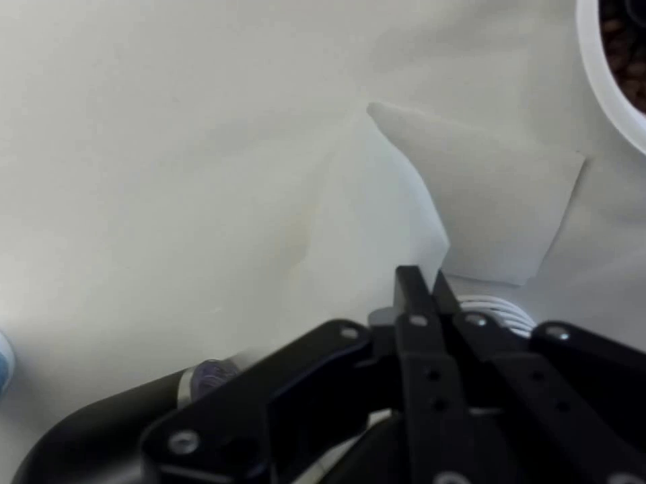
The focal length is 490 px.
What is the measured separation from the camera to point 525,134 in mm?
251

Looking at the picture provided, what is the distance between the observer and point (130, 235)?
26.8cm

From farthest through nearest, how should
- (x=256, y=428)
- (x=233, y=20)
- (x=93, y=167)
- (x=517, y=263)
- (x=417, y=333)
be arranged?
(x=517, y=263) > (x=93, y=167) > (x=233, y=20) > (x=417, y=333) > (x=256, y=428)

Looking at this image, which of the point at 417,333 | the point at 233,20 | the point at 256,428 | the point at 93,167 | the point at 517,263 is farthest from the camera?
the point at 517,263

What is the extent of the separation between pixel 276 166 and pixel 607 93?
151 mm

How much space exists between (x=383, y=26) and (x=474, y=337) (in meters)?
0.170

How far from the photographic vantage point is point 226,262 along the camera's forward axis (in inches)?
10.78

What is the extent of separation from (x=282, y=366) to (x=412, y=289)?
5.5cm

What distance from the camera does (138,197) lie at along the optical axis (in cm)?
26.1

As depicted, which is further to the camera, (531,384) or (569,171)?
(569,171)

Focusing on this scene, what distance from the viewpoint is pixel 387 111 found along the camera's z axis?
0.247 metres

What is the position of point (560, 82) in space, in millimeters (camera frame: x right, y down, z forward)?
(117, -79, 243)

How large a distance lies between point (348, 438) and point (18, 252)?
0.766ft

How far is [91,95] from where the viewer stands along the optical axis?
24.3cm

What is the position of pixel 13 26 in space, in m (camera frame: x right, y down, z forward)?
(-0.145, -0.101, 0.232)

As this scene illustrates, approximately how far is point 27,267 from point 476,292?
0.823ft

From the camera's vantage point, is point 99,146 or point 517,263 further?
point 517,263

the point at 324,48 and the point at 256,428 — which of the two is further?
the point at 324,48

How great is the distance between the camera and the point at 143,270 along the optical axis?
0.902 ft

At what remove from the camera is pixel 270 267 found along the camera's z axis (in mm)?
275

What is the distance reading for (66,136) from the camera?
0.250 metres

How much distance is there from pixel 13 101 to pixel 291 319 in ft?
0.592

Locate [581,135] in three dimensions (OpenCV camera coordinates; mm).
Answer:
(132, -55, 252)
